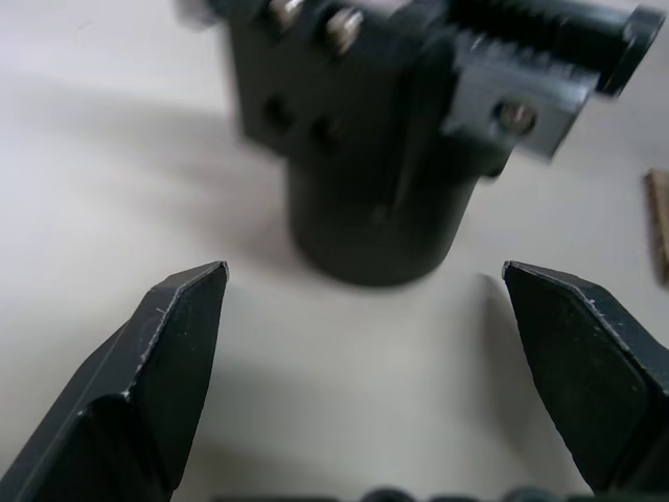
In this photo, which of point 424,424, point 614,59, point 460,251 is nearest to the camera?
point 614,59

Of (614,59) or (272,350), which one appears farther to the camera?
(272,350)

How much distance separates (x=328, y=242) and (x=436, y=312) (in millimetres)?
31

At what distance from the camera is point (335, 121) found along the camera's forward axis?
0.063 metres

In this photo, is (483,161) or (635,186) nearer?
(483,161)

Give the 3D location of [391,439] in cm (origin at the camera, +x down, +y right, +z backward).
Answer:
(3.7, 1.1, -8.0)

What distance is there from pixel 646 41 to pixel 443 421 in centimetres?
7.3

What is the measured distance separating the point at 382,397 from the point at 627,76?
7.2cm

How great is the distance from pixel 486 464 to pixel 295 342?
4.5 centimetres

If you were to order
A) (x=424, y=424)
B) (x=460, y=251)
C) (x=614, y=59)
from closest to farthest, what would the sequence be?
1. (x=614, y=59)
2. (x=424, y=424)
3. (x=460, y=251)

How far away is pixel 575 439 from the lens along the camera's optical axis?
7.2 cm

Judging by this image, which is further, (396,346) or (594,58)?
(396,346)

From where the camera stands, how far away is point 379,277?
0.337 feet

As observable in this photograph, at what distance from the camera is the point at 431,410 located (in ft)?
0.275

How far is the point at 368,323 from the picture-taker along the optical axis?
0.096m

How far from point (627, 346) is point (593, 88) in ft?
0.128

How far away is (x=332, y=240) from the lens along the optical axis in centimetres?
9.6

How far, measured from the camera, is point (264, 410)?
8.3cm

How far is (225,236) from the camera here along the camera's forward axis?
11.1cm

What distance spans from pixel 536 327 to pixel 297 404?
0.052 metres

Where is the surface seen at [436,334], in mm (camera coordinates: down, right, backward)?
(20, 24, -95)

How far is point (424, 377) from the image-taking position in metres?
0.089

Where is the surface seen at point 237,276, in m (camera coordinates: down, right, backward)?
(0.007, -0.024, -0.103)
